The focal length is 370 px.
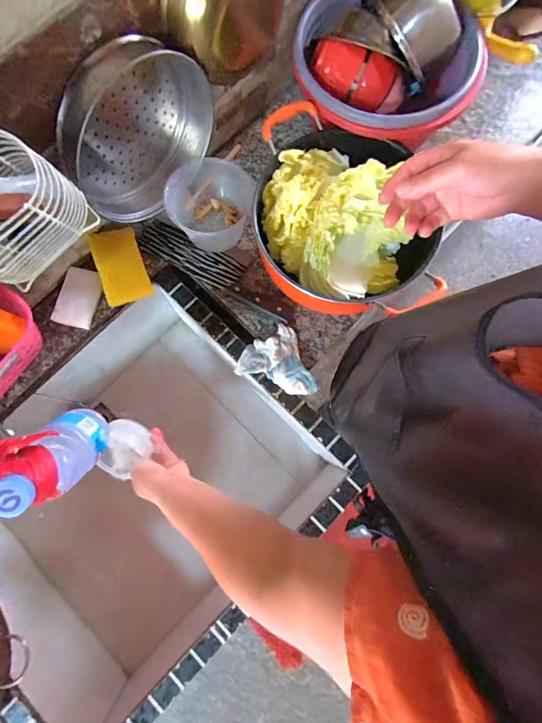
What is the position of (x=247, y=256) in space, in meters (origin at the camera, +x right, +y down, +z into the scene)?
(-0.043, -0.190, 0.665)

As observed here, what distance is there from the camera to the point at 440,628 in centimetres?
18.3

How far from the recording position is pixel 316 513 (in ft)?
1.938

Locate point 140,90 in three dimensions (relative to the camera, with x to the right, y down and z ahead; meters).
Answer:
(-0.177, -0.369, 0.500)

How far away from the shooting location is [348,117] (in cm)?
57.2

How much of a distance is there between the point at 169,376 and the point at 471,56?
81.1cm

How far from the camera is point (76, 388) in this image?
74.1cm

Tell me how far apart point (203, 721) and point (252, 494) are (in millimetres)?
966

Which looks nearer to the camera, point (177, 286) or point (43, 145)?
point (43, 145)

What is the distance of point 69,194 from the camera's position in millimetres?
445

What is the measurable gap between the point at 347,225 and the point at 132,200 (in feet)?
1.206

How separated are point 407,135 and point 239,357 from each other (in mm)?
447

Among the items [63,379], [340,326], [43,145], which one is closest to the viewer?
[43,145]

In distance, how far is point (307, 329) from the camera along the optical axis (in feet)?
2.098

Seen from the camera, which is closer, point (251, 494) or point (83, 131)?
point (83, 131)

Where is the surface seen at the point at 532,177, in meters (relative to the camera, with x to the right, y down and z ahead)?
(0.242, -0.170, 0.340)

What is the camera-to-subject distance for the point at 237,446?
79.5 cm

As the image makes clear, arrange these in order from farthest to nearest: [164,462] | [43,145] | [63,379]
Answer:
1. [63,379]
2. [164,462]
3. [43,145]

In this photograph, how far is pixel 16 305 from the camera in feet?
1.752

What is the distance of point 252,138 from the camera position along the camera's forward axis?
2.400 ft

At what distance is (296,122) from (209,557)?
29.86 inches

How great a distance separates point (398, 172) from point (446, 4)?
1.285ft

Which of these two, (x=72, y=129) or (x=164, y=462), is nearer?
(x=72, y=129)
